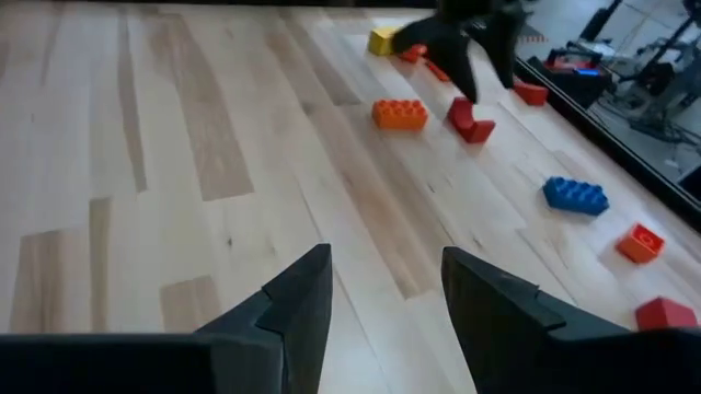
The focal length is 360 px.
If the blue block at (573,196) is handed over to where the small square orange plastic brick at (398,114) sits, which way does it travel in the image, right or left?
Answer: Left.
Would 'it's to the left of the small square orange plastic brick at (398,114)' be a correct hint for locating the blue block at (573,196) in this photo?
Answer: No.
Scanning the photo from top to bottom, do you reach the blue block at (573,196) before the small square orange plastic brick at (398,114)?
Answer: No.
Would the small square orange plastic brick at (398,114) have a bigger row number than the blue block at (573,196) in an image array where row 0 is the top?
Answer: No.
